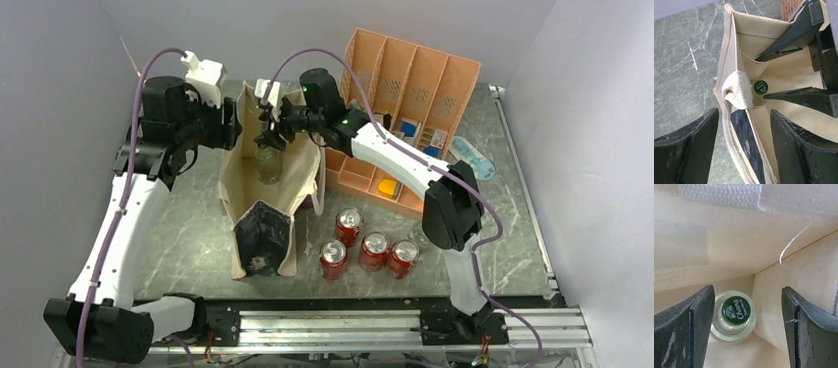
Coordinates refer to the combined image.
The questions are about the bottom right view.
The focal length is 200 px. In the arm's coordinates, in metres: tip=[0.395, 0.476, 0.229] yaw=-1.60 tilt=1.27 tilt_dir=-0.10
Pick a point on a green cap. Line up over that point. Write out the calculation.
Green cap: at (734, 315)
Spot straight below the gripper: (741, 299)
Gap right in the picture: about -0.006 m
Gap up in the picture: about -0.014 m
Picture right, in the arm's axes = (cos(yaw), sin(yaw)) = (cos(-1.60), sin(-1.60)) = (-0.029, -1.000)
Picture up, in the arm's axes = (-sin(yaw), cos(yaw)) = (1.000, -0.029)
Move = gap right * picture right + gap up * picture up = -0.006 * (-0.029, -1.000) + (-0.014) * (1.000, -0.029) = (-0.014, 0.006) m
Goal = tip + move = (0.395, 0.476) + (-0.014, 0.006) = (0.381, 0.482) m
Distance to move = sqrt((-0.014)^2 + 0.006^2) = 0.015 m
Lined up before moving (within 0.02 m)? 0.015 < 0.02, so yes
